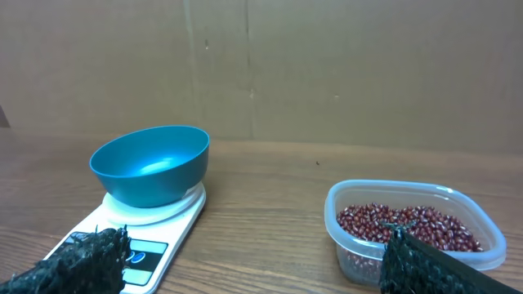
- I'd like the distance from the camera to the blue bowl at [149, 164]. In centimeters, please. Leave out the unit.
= 45.2
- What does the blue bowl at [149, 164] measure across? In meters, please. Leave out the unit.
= 0.136
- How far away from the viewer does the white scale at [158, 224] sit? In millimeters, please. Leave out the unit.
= 350
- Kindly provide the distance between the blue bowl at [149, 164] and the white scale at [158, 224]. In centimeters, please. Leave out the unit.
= 13.6
